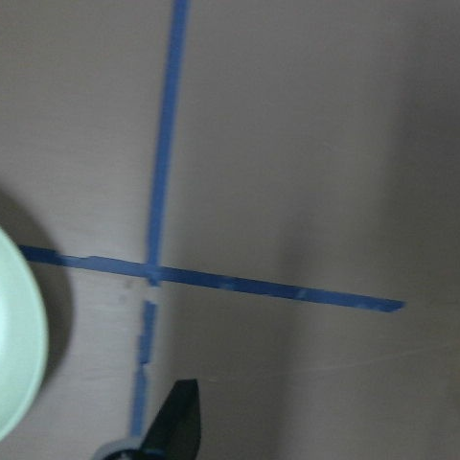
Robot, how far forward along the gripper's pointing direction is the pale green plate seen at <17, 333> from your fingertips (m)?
About 0.133 m, forward only.
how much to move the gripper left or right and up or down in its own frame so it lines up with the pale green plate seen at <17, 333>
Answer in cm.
Go 19.9 cm left and 2.6 cm down.
